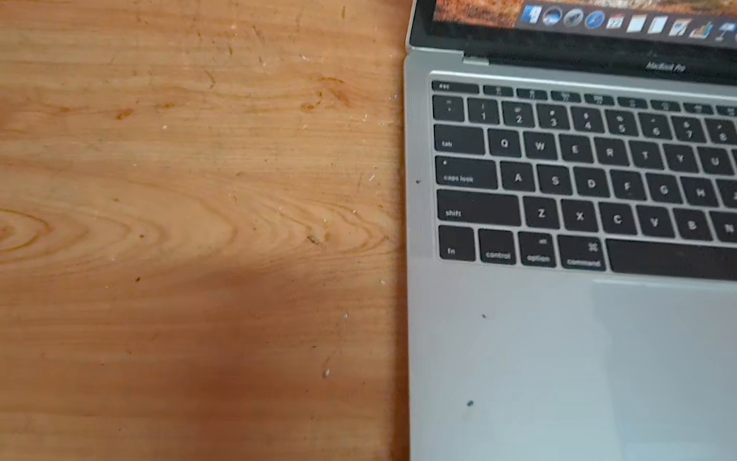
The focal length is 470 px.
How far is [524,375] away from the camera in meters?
0.206

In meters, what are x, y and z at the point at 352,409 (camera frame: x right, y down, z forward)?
(-0.007, 0.068, 0.196)

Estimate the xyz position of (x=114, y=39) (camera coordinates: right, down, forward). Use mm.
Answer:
(-144, -102, 260)

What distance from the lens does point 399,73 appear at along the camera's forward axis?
0.894 feet

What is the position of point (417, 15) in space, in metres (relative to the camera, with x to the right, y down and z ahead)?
(0.025, -0.107, 0.254)

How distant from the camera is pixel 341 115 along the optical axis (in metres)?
0.256

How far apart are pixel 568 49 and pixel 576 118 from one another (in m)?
0.039

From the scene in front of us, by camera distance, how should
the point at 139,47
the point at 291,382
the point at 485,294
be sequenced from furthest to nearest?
1. the point at 139,47
2. the point at 485,294
3. the point at 291,382

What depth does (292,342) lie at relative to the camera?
0.667 feet

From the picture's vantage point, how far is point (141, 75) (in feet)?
0.824

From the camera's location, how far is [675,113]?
278mm

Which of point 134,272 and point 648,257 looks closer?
point 134,272

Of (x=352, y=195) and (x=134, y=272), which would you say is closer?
(x=134, y=272)

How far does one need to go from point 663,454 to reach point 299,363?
15.1cm

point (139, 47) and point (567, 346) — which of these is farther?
point (139, 47)

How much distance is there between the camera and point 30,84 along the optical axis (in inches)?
9.52

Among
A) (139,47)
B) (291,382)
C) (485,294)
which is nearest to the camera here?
(291,382)

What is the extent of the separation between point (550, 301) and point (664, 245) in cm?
6.8

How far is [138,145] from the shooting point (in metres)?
0.234

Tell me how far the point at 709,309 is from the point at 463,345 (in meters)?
0.118

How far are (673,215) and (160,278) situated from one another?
0.250 m

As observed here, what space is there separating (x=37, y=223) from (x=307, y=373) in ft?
0.465

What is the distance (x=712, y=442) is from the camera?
0.676ft
